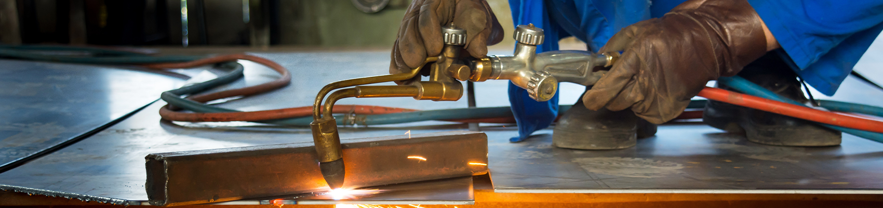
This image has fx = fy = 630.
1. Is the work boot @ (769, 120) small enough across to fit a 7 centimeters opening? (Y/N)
N.
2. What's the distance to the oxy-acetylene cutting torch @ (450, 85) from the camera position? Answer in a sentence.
The oxy-acetylene cutting torch @ (450, 85) lies at roughly 63.3 centimeters from the camera.
